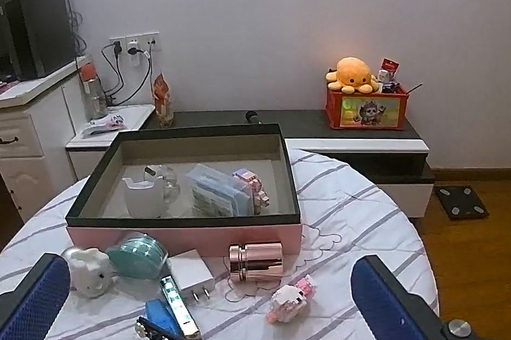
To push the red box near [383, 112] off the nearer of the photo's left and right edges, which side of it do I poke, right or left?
Left.
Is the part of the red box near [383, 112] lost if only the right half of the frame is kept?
No.
